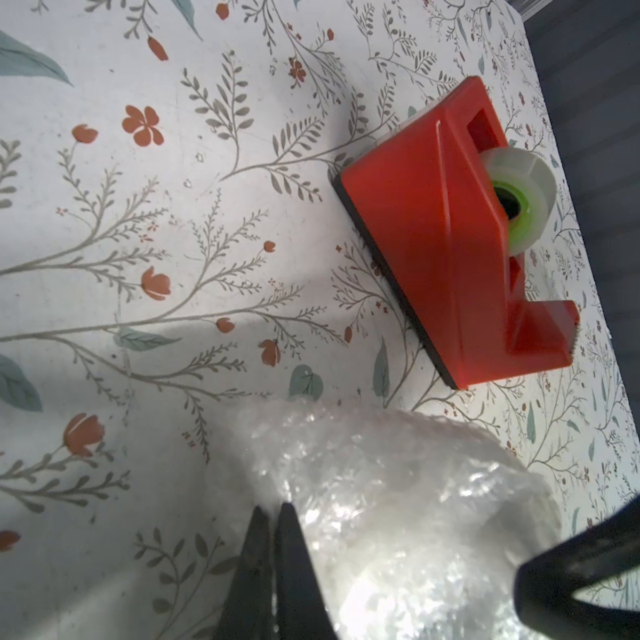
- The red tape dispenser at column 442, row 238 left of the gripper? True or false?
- False.
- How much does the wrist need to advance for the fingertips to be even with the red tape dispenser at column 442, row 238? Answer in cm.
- The remaining forward travel before the fingers are even with the red tape dispenser at column 442, row 238 is 11.8 centimetres.
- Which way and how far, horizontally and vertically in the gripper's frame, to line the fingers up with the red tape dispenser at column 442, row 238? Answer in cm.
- In the gripper's own frame, pointing the fingers straight at the red tape dispenser at column 442, row 238 calls for a shift of 8.7 centimetres right and 4.0 centimetres up.
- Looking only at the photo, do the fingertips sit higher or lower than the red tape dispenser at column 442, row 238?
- In the photo, the fingertips appear lower than the red tape dispenser at column 442, row 238.
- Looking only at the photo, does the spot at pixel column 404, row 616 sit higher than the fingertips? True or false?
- False.
